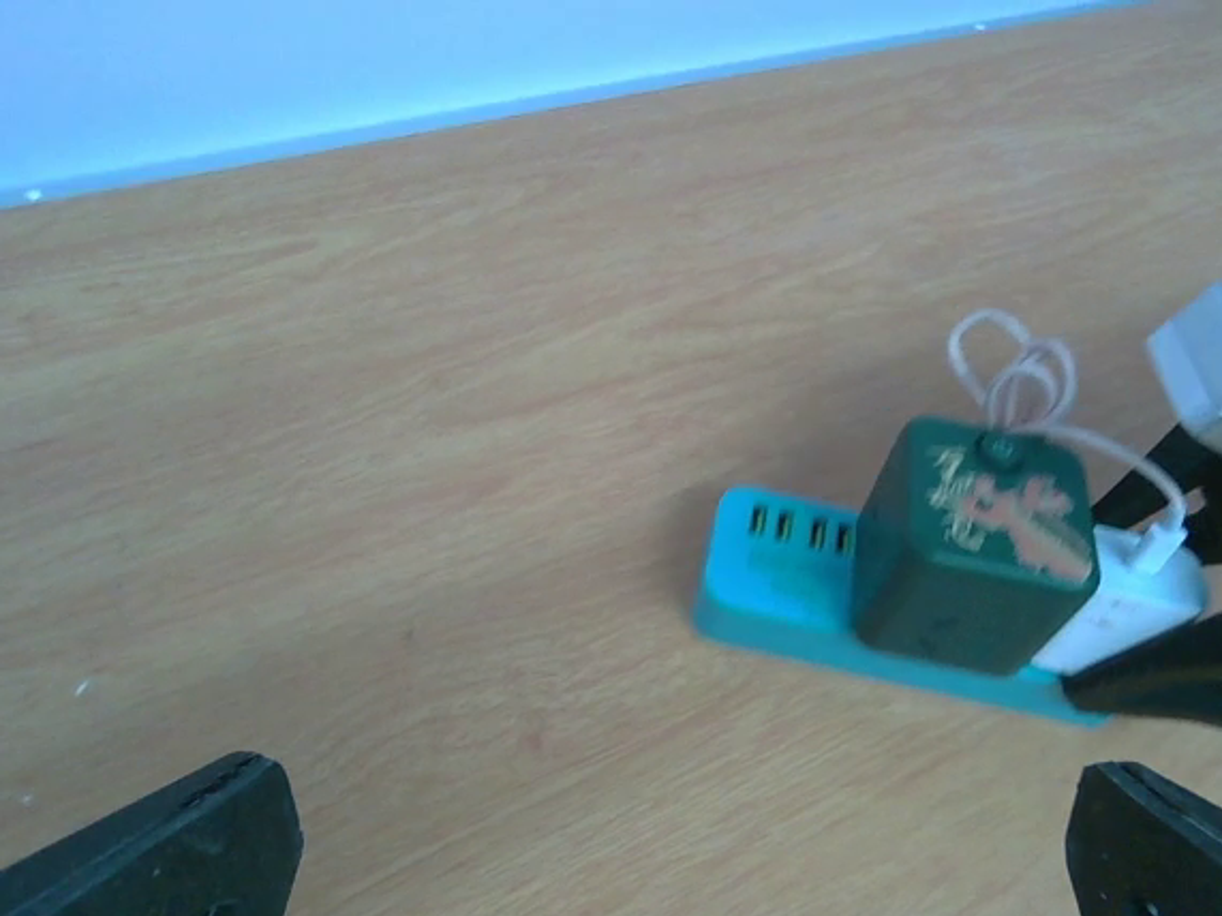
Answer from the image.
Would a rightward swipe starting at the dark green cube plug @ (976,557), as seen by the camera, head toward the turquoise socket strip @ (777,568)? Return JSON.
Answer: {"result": "no"}
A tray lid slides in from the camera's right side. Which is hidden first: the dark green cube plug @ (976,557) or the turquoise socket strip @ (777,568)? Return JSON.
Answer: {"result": "the dark green cube plug"}
